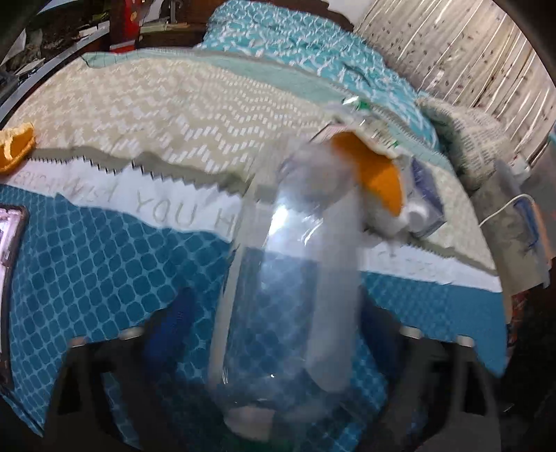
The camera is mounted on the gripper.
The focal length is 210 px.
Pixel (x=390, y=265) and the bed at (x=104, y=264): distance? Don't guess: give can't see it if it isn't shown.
0.235 m.
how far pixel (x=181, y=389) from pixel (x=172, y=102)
0.287 m.
